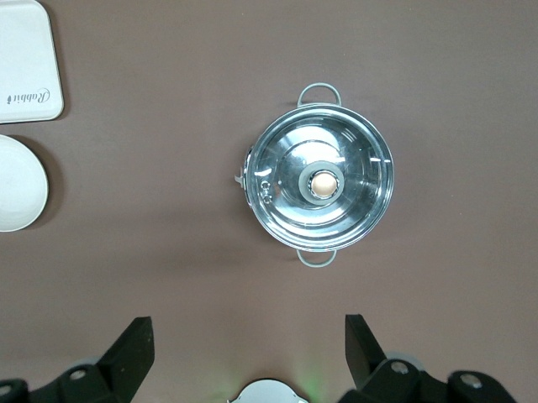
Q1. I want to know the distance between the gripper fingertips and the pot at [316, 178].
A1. Roughly 13 inches.

